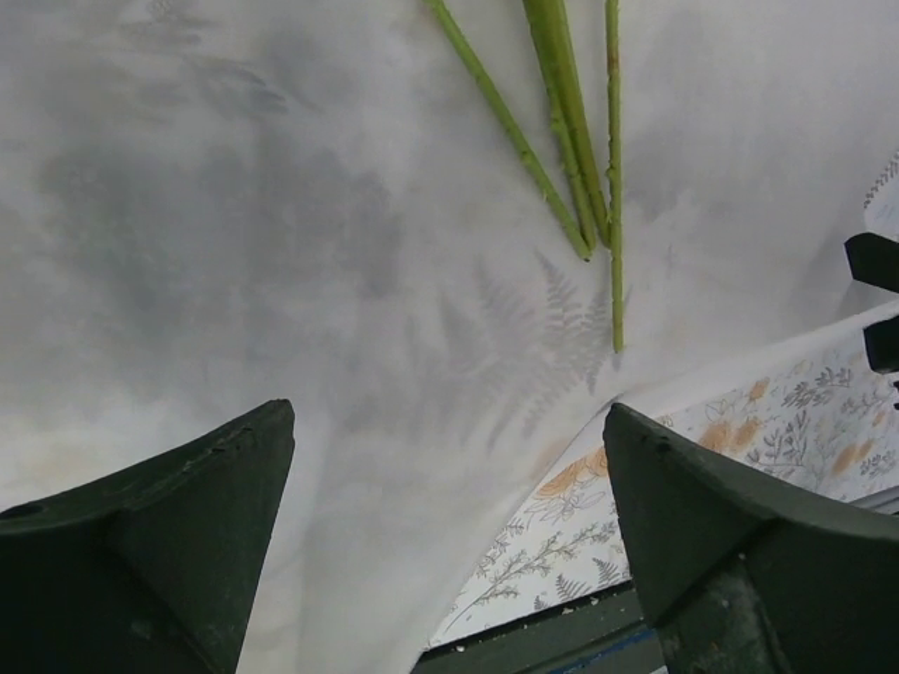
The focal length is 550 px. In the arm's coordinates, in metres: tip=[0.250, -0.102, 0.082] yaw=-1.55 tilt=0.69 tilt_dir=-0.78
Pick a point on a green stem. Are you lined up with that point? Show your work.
Green stem: pixel (495, 98)
Where the gripper would land if lowered vertically: (352, 331)
Error right in the picture ≈ 0.055 m
Error up in the picture ≈ 0.080 m
Picture right, in the arm's axes = (cos(yaw), sin(yaw)) = (cos(-1.55), sin(-1.55)) = (0.021, -1.000)
Picture up, in the arm's axes = (-sin(yaw), cos(yaw)) = (1.000, 0.021)
Move = error right × picture right + error up × picture up = 0.055 × (0.021, -1.000) + 0.080 × (1.000, 0.021) = (0.081, -0.053) m
Goal = tip + move = (0.250, -0.102) + (0.081, -0.053) = (0.331, -0.155) m
Length of the move = √(0.081² + (-0.053)²) = 0.097 m
Lined up (within 0.02 m)? 0.097 ≥ 0.02, so no
